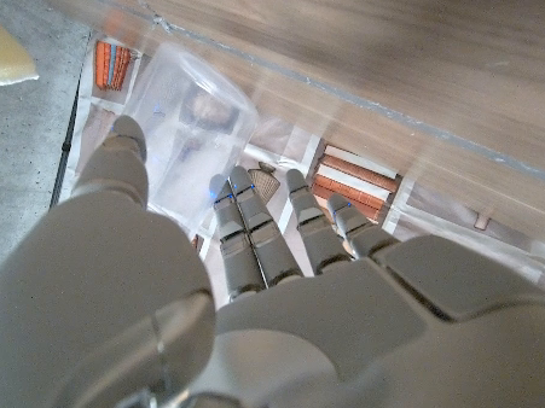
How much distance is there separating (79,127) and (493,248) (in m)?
1.01

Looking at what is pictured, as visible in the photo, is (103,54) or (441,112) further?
(103,54)

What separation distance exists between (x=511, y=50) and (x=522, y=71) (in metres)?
0.01

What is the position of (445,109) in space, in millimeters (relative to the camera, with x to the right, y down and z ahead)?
(103, -53, 172)

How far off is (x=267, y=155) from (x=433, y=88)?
0.40m

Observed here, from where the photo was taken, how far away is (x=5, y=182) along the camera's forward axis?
749mm

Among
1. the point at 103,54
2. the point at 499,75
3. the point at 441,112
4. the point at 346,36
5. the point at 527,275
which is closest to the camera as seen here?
the point at 499,75

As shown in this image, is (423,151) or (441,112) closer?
(441,112)

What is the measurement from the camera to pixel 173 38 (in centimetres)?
33.8

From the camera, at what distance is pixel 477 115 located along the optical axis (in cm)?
16.2

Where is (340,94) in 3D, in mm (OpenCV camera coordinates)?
(57, -87, 239)

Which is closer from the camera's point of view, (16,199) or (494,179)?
(494,179)

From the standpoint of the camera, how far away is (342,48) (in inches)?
6.46

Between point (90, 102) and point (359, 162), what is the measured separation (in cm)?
76.8

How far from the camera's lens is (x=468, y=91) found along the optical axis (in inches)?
5.67

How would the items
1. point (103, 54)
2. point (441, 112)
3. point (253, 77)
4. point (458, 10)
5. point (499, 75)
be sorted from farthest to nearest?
point (103, 54), point (253, 77), point (441, 112), point (499, 75), point (458, 10)

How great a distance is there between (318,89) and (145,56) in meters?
0.61

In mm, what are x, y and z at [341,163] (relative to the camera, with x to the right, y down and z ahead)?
(120, -66, 492)

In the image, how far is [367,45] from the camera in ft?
0.48

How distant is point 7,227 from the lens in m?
0.81

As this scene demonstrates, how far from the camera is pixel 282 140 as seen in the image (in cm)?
53.1

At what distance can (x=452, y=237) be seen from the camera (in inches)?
17.12

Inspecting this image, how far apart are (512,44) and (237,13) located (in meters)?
0.15
